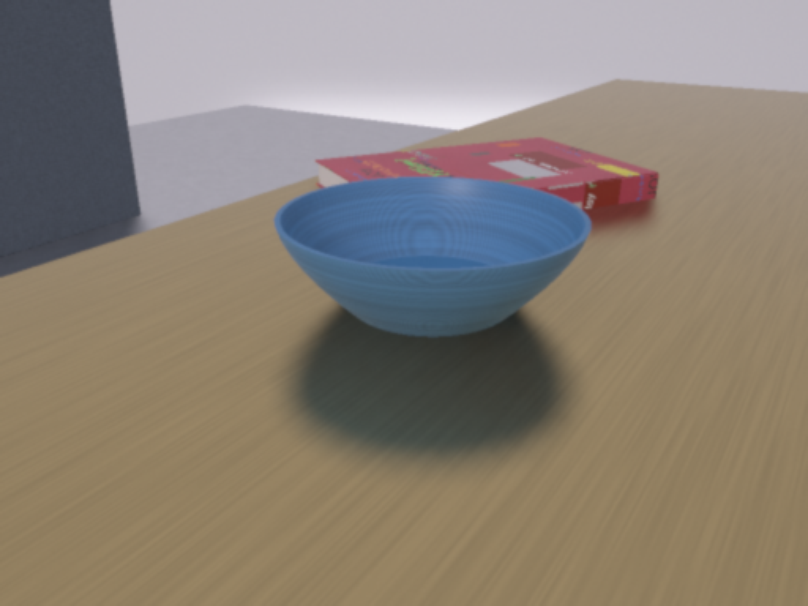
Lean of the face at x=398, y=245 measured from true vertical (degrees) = 43
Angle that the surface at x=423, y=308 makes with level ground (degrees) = 52
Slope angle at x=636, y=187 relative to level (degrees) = 90
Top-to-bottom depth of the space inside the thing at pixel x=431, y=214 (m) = 0.031
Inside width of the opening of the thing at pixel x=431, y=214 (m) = 0.120
